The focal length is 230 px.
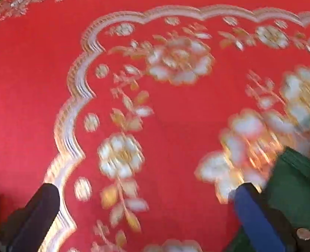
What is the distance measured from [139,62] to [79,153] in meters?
0.080

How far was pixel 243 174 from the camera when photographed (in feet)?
0.400

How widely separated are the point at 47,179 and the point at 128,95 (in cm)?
7.9

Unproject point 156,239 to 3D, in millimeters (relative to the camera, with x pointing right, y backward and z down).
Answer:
(1, -113, 61)

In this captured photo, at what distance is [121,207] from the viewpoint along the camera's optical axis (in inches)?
4.84

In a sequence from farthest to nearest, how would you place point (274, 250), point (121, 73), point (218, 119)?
point (121, 73)
point (218, 119)
point (274, 250)

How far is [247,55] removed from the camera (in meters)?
0.158

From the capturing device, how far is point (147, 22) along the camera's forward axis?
0.187 m

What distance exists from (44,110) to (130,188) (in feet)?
0.302

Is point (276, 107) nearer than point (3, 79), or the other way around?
point (276, 107)

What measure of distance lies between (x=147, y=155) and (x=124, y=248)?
57 mm

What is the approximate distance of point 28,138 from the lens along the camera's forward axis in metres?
0.152

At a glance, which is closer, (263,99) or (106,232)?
(106,232)

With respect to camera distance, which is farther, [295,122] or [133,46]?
[133,46]

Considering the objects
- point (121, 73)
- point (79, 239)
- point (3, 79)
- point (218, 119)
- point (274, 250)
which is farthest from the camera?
point (3, 79)

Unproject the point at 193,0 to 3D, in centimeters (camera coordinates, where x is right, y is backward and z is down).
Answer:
(3.9, -19.4, -12.1)

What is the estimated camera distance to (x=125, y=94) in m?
0.156

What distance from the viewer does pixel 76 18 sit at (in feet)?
0.681

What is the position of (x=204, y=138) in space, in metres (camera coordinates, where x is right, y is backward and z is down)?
(0.030, -0.135, 0.008)

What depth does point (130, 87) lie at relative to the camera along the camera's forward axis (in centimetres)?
15.7

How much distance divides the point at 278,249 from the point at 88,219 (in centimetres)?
10.2

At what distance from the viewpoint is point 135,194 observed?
0.411 feet

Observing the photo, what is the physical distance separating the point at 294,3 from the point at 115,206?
253 mm
